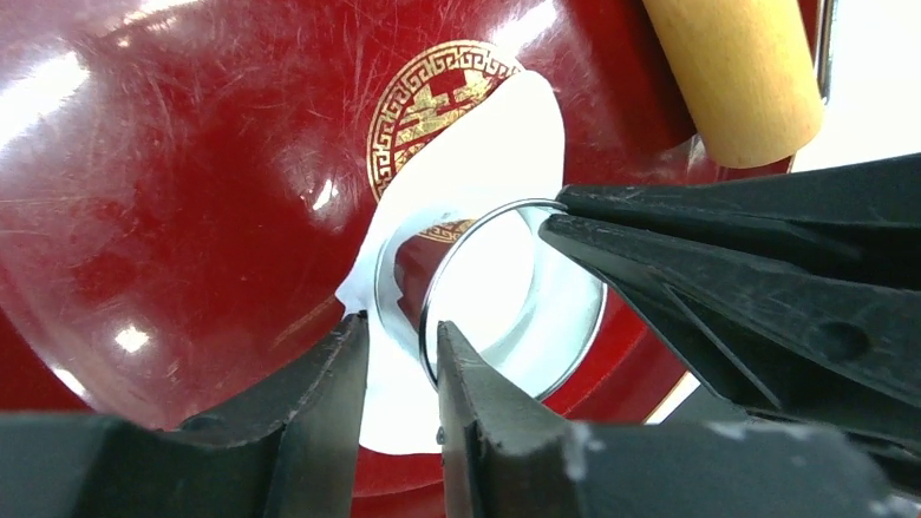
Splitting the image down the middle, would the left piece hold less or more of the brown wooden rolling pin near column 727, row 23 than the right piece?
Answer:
Less
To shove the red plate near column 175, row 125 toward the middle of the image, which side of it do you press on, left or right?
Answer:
Left
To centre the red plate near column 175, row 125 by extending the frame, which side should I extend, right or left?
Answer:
Left
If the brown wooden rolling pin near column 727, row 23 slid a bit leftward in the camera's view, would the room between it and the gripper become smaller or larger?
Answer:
Smaller
